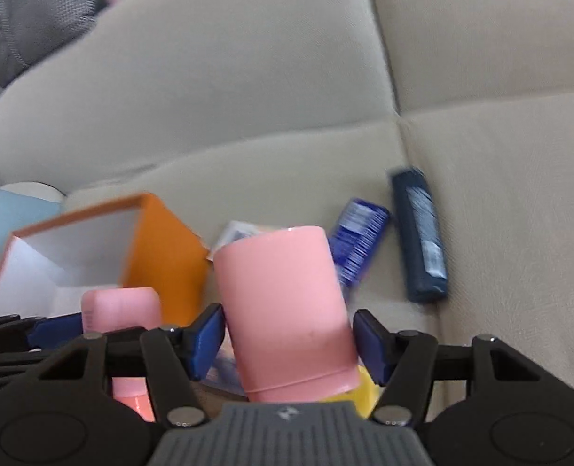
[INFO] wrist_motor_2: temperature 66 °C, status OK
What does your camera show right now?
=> A pink ribbed cylindrical object sits between your gripper's fingers, with an orange box to the left and several small blue, white and yellow items behind it on a beige cushioned surface.
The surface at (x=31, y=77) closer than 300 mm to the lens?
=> no
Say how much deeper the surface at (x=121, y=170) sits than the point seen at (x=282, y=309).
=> around 497 mm
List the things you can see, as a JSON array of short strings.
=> ["pink ribbed cylindrical object", "orange box with a pale interior", "smaller pink object by the box", "dark blue packet or bar", "blue and white wrapped item", "yellow object", "beige cushioned surface", "black gripper parts"]
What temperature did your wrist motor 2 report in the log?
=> 66 °C
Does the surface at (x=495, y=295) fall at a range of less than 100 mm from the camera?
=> no
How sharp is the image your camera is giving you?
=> The image is rather soft and slightly blurry, especially towards the background.
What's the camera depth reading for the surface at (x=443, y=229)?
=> around 302 mm
